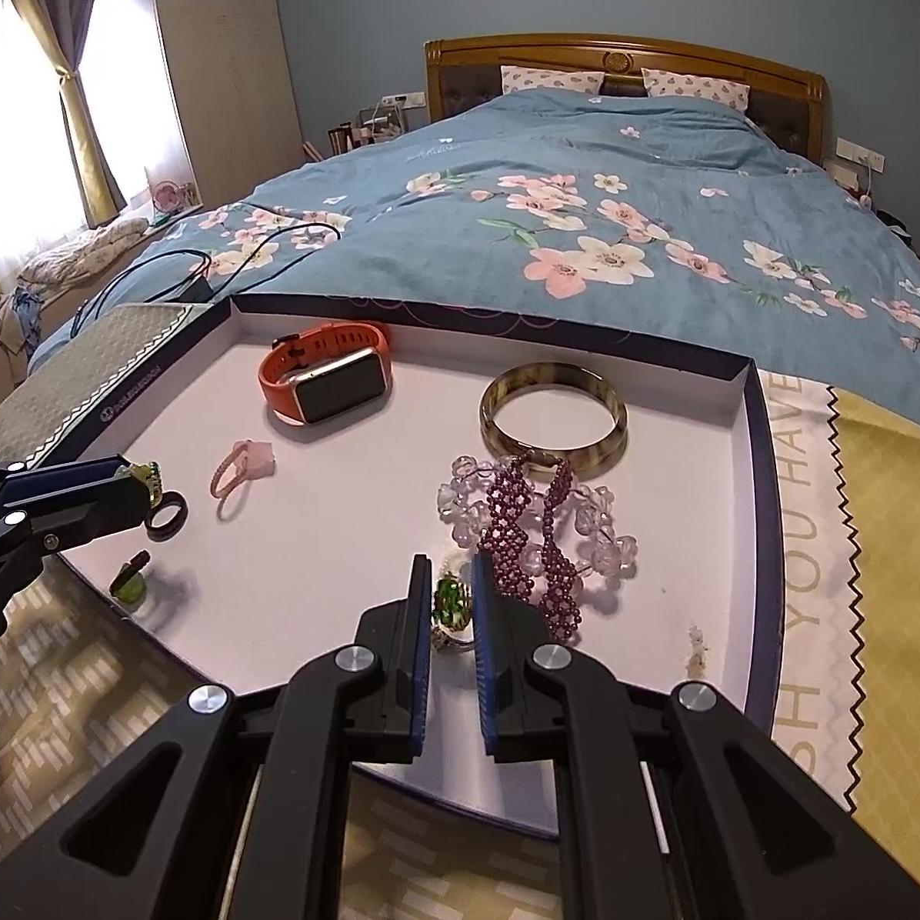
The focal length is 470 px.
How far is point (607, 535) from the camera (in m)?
0.15
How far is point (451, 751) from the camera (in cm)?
11.2
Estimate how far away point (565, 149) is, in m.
0.83
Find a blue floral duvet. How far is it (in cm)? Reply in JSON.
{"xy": [660, 216], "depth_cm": 62.0}
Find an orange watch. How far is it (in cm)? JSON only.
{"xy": [314, 376], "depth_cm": 19.7}
